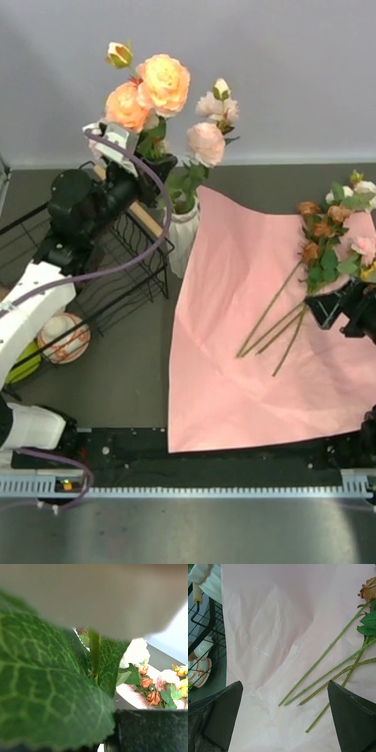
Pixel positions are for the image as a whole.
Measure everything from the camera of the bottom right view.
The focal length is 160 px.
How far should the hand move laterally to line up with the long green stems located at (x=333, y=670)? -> right by 0.095 m
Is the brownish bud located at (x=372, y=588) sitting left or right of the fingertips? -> right
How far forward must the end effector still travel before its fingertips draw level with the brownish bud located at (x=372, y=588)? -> 0.192 m
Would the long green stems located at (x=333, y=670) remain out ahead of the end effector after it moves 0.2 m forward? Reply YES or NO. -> NO
